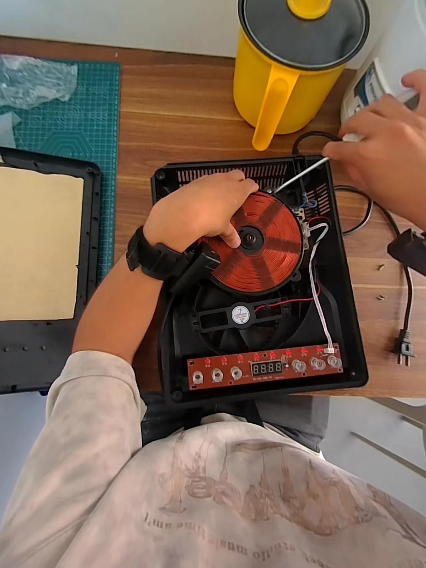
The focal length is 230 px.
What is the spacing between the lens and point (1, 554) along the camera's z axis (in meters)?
0.151

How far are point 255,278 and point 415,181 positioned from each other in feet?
0.633

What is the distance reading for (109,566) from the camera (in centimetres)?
15.3

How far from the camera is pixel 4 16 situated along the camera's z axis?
387 millimetres

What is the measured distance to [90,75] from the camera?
40.9 centimetres

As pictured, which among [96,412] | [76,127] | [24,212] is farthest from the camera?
[76,127]

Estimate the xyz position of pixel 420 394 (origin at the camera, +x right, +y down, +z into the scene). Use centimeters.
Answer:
(32.9, 17.6, 36.3)

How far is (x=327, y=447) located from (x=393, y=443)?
27.9 centimetres

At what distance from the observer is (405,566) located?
172 millimetres

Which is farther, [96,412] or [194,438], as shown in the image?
[194,438]

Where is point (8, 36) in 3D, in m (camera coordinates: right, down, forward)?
(-0.368, -0.444, 0.410)

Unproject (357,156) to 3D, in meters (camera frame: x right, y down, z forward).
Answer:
(0.147, -0.129, 0.233)

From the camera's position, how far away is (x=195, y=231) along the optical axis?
21.9 cm

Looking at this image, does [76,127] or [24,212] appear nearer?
[24,212]

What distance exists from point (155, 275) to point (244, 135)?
331 millimetres

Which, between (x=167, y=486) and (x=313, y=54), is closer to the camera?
(x=167, y=486)

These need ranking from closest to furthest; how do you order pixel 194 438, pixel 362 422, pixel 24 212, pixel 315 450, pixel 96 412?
pixel 96 412, pixel 194 438, pixel 24 212, pixel 315 450, pixel 362 422

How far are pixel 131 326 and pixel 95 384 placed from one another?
0.229 ft

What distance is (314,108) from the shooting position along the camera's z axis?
38.9cm

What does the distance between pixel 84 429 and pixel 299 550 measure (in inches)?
8.35

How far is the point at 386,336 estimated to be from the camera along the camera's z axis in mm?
375

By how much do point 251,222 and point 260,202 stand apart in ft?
0.112

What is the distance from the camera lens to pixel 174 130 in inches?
15.94
